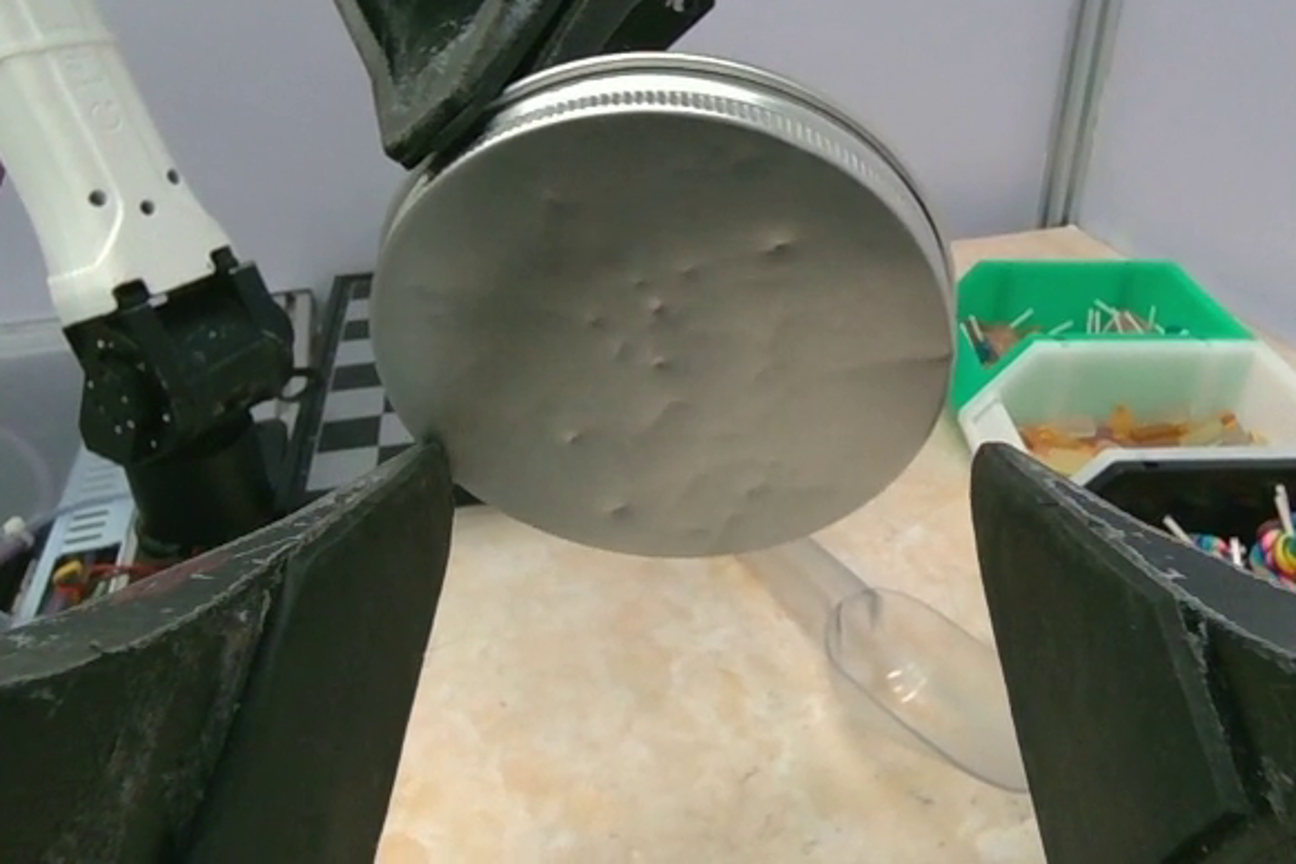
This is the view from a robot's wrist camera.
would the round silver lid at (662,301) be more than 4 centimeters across Yep.
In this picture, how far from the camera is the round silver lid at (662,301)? 12.2 centimeters.
